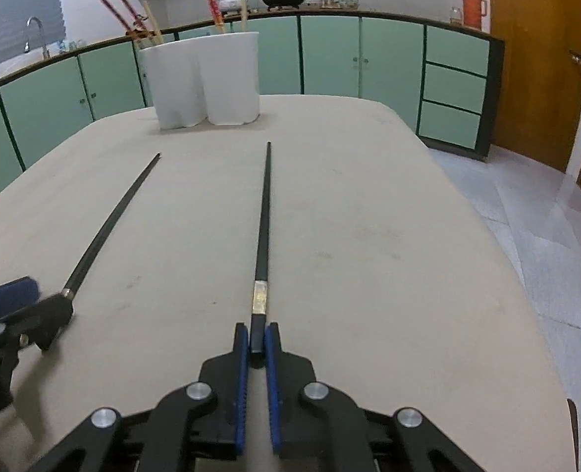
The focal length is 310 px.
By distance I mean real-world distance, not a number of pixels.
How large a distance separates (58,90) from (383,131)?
1616mm

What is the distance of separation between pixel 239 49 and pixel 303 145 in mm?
152

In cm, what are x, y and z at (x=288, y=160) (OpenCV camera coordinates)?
(-0.1, -7.1, 27.9)

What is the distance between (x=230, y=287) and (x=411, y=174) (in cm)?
19.6

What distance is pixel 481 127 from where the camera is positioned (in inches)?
57.00

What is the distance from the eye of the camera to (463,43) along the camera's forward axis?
3.974 feet

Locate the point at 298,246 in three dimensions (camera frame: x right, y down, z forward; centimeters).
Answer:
(0.5, 0.6, 18.2)

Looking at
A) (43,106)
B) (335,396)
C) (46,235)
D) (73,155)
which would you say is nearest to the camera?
(335,396)

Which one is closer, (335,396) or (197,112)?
(335,396)

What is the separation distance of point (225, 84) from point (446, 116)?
162.4 cm

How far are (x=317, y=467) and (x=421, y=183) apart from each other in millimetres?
230

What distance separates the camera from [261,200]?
22.4 centimetres

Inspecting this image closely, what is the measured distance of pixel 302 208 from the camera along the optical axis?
0.702ft

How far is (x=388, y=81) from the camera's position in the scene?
5.065 ft

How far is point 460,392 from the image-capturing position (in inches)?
4.18

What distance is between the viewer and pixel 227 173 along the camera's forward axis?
26.1 cm

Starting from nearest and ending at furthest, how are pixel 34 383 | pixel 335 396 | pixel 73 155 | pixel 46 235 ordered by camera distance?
pixel 335 396 < pixel 34 383 < pixel 46 235 < pixel 73 155

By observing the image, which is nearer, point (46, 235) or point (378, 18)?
point (46, 235)

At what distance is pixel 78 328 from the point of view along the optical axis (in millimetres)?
130

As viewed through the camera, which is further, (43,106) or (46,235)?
(43,106)

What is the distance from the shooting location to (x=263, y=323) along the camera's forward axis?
131mm

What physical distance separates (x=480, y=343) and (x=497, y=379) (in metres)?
0.021

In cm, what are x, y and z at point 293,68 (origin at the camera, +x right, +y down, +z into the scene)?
(4.7, -104.6, 170.3)
